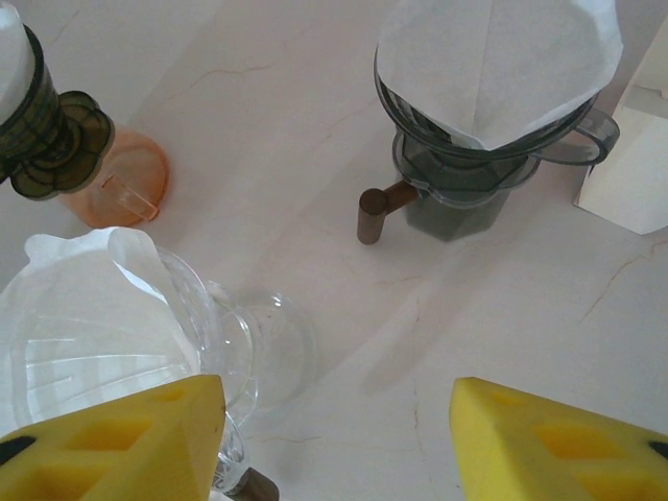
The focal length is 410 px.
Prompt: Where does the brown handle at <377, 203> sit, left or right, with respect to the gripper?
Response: Confirmed: right.

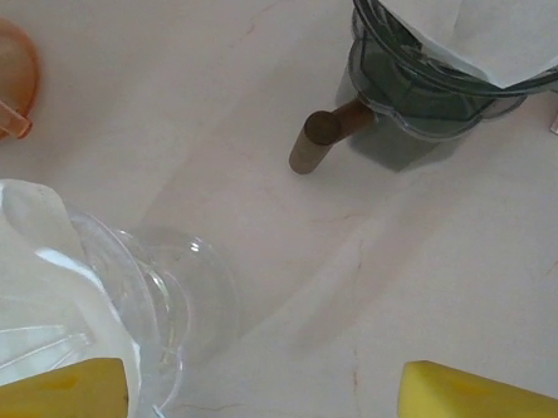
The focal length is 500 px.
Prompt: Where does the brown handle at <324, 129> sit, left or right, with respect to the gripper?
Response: Confirmed: right.

